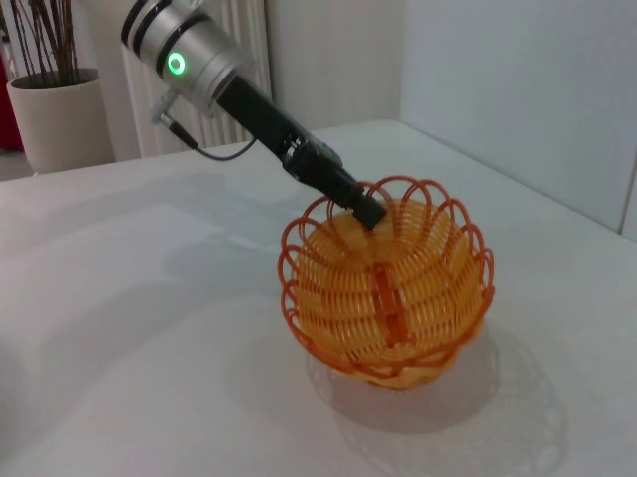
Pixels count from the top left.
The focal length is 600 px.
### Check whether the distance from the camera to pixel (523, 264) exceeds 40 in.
No

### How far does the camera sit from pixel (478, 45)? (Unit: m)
0.664 m

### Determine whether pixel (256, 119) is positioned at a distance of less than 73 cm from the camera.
Yes

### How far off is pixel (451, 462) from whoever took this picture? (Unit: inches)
12.6 in

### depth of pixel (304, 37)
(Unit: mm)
1514 mm

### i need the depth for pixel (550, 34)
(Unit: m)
0.564 m

